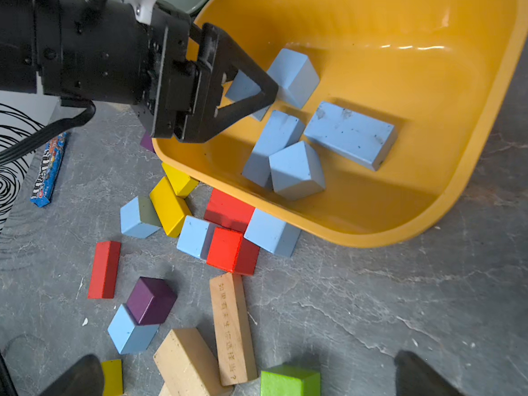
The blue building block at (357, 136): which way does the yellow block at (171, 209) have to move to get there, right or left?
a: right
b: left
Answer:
a: right
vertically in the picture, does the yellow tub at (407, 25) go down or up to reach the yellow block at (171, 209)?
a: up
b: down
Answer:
b: down
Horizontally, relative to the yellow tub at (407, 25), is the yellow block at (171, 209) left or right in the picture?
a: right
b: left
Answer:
b: left
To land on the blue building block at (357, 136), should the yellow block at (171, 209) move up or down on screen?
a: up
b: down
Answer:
a: up
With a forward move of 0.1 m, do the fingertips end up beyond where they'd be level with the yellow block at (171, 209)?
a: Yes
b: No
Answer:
b: No
